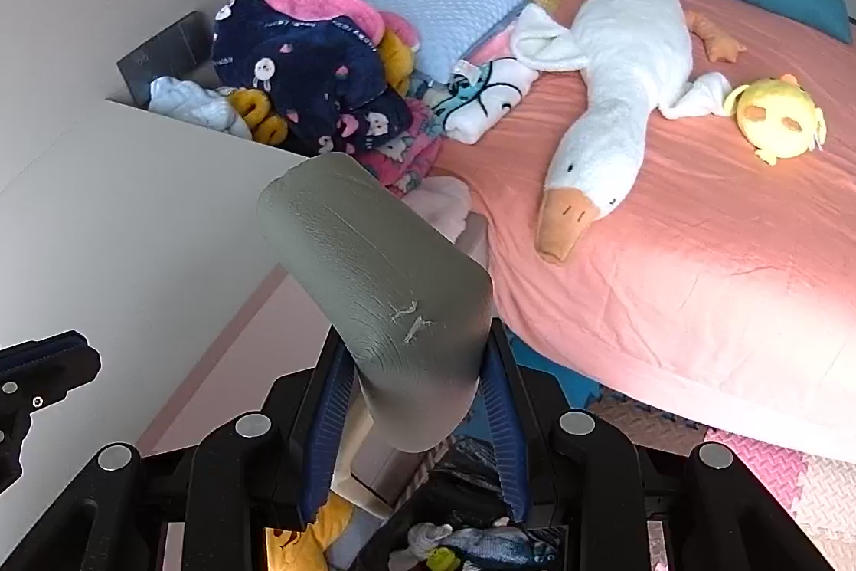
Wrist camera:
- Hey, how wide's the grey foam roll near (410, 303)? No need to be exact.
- approx. 3 centimeters
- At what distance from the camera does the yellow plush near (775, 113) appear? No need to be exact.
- approx. 68 centimeters
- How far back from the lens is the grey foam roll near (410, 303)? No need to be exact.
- approx. 10 centimeters
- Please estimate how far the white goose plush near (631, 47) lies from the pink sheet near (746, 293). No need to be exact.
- approx. 49 centimeters
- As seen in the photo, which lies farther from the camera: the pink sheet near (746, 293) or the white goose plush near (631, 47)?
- the white goose plush
